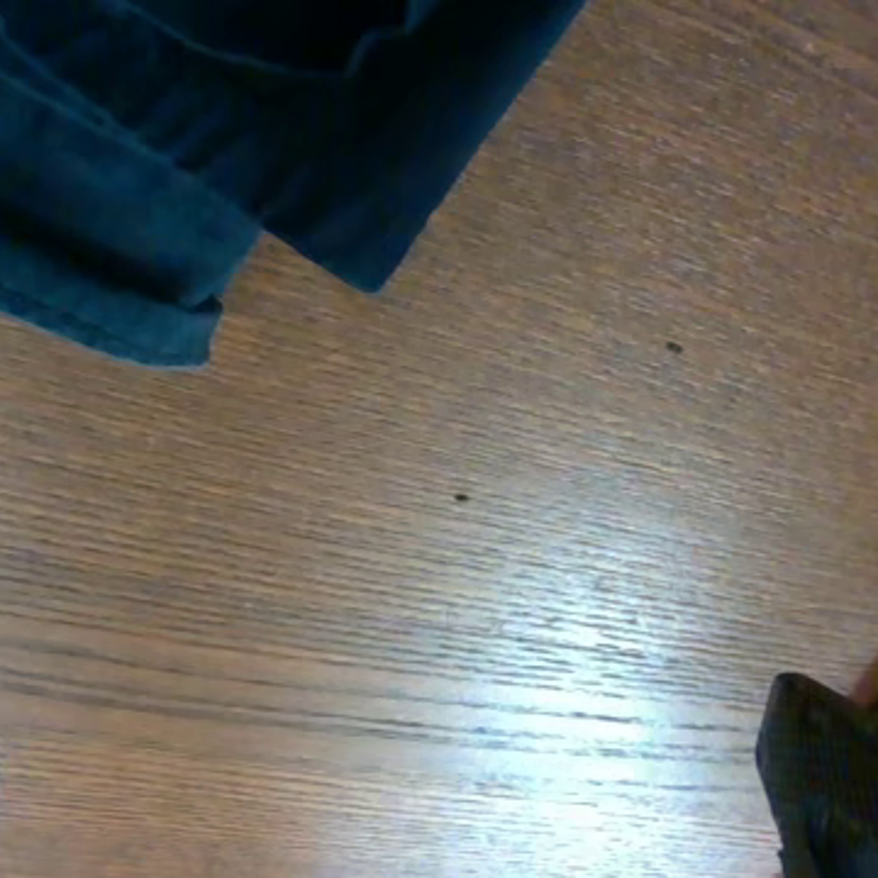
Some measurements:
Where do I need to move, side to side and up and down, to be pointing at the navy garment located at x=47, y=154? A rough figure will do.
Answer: Relative to where the gripper currently aims, the navy garment located at x=47, y=154 lies 42 millimeters to the left and 61 millimeters up.
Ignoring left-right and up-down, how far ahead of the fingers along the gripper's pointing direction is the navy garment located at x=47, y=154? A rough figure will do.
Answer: The approach-axis offset between the TCP and the navy garment located at x=47, y=154 is 35 millimeters.
